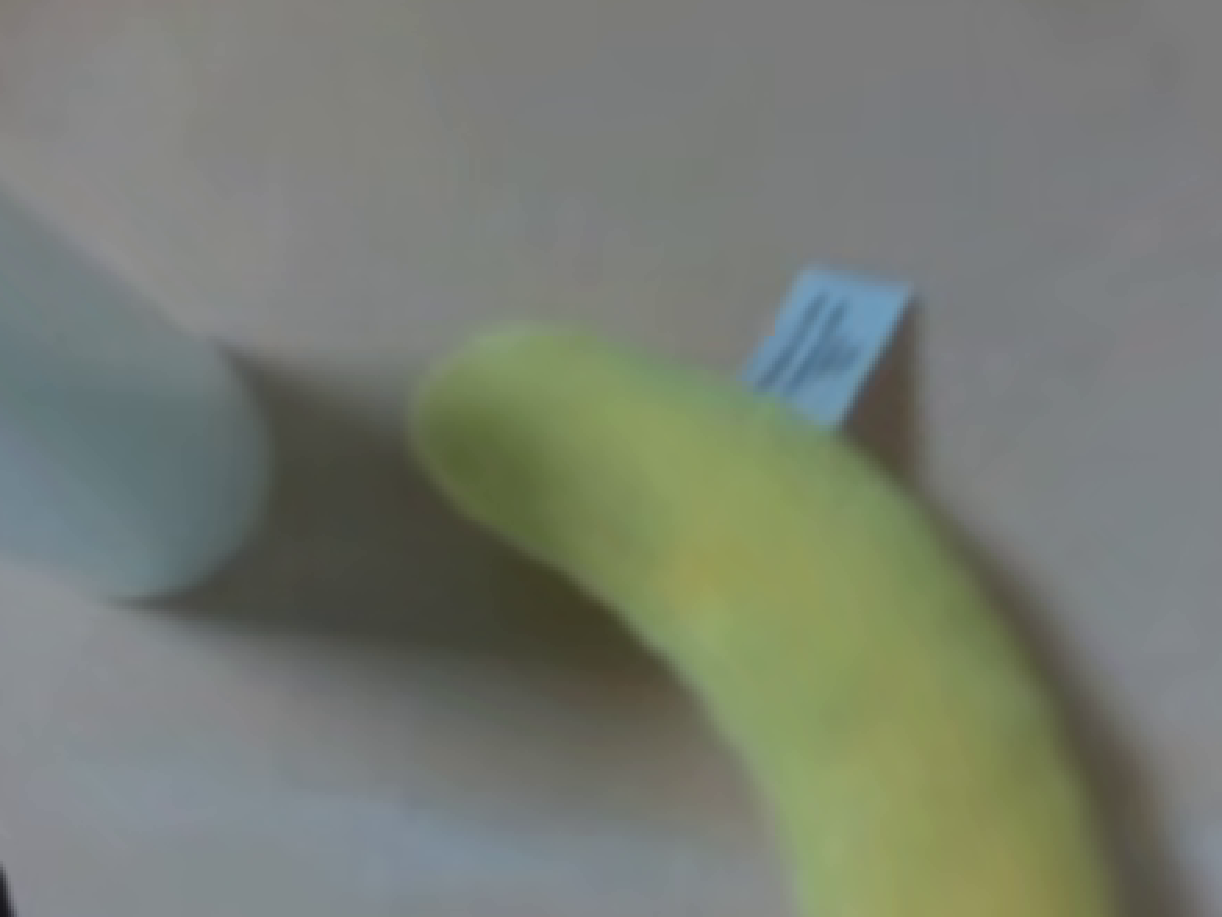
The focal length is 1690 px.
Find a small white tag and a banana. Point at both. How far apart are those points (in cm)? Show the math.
Small white tag: pixel (840, 318), depth ≈ 30.5 cm
Banana: pixel (754, 551), depth ≈ 25.5 cm
Difference across the image ≈ 4.5 cm
Depth difference = 30.5 − 25.5 = 5.0 cm
Straight-line distance = √(difference across the image² + depth difference²) = √(4.5² + 5.0²) = 6.7 cm
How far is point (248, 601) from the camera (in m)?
0.31
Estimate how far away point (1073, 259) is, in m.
0.30
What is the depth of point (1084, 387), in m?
0.30
